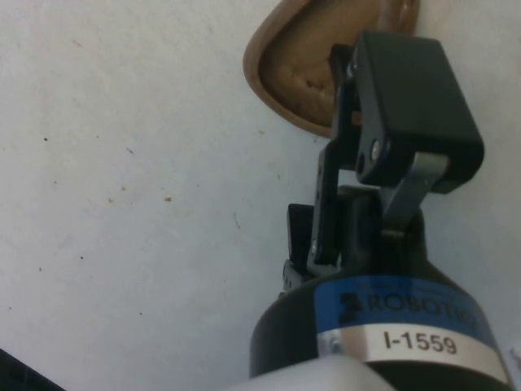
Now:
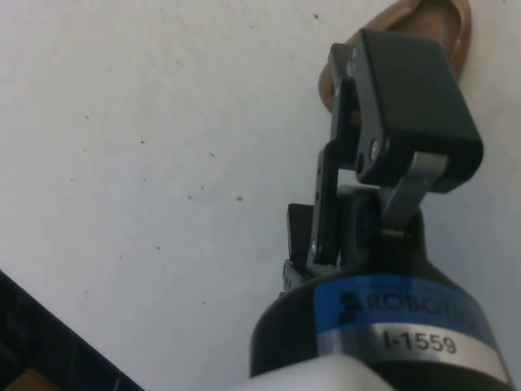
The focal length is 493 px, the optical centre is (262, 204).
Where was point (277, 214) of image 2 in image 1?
[212, 215]
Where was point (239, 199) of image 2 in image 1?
[168, 199]
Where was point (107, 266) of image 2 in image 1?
[27, 279]
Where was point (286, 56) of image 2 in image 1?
[205, 31]
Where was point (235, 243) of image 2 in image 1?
[169, 248]
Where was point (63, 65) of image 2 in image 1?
out of view
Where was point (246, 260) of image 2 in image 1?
[183, 266]
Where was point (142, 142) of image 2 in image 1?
[45, 138]
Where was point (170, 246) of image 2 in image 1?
[95, 254]
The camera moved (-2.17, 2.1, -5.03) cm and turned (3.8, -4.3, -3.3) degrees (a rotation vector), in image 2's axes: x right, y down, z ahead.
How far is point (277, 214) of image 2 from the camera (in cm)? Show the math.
Match in image 1: (212, 215)
Lens distortion: small
Corrected for the turn = (212, 215) rotated by (-3.8, 4.3, 3.3) degrees = (248, 246)
Disparity in y = 246 - 214 = 32 px
Pixels from centre = 246 - 204 = 42 px
Depth = (focal length * move down - pixels from centre * move ahead) / disparity = (493 * 2.1 - 42 * (-5.03)) / 32 = (1035.3 - (-211.26)) / 32 = 1246.56 / 32 = 39.0 cm
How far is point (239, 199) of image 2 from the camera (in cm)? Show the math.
Match in image 1: (168, 199)
Lens distortion: small
Corrected for the turn = (168, 199) rotated by (-3.8, 4.3, 3.3) degrees = (205, 227)
Disparity in x = 205 - 239 = -34 px
Pixels from centre = 205 - 262 = -57 px
Depth = (focal length * move right - pixels from centre * move ahead) / disparity = (493 * (-2.17) - (-57) * (-5.03)) / (-34) = (-1069.81 - 286.71) / (-34) = -1356.52 / (-34) = 39.9 cm
